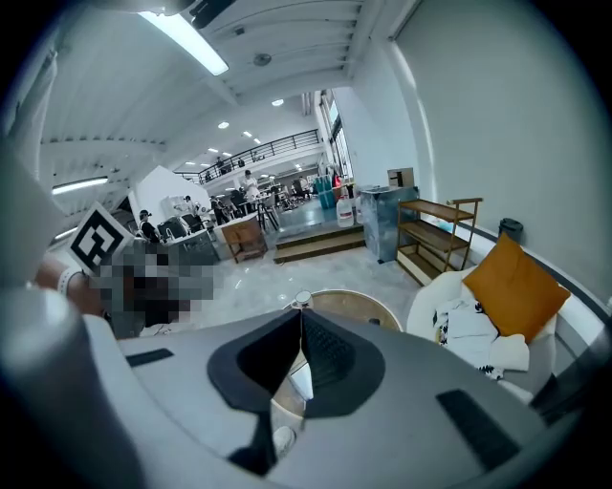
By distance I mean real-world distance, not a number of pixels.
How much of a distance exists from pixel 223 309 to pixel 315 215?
2697mm

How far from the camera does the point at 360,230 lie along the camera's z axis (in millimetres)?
2283

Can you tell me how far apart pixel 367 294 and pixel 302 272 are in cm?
86.4

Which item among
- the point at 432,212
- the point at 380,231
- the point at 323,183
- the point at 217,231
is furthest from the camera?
the point at 323,183

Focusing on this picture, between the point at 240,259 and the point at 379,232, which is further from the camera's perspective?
the point at 240,259

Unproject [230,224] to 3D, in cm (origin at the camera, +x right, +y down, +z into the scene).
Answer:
(-129.9, -28.1, 234.6)

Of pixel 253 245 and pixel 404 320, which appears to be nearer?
pixel 404 320

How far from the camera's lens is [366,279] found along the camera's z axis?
1396 mm

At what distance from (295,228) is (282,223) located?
74.6 centimetres

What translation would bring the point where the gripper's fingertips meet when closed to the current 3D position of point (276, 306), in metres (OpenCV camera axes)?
(-0.285, 0.609, 1.273)

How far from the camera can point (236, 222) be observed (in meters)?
2.372

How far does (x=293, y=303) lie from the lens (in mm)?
668

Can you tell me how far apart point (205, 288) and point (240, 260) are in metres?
0.882

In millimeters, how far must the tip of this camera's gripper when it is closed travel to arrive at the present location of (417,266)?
1422

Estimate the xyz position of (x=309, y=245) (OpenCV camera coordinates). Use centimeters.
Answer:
(6.0, 7.9, 231.5)

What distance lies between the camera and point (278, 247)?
2470mm

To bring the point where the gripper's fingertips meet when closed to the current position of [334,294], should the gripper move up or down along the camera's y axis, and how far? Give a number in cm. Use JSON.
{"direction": "down", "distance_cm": 24.7}

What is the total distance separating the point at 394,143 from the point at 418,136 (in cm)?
39.5

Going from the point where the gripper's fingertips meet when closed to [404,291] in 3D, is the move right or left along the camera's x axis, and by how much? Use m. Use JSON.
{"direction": "right", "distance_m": 0.878}

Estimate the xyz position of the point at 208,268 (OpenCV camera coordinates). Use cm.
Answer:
(-207.1, 59.8, 273.6)

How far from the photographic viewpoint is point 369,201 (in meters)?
1.474

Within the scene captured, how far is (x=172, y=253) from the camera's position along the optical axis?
277.7cm

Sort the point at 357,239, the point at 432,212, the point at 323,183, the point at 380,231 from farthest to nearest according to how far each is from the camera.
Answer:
the point at 323,183, the point at 357,239, the point at 380,231, the point at 432,212

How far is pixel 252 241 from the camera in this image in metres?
2.609

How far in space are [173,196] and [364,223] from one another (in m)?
5.854

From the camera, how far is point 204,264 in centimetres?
298.9
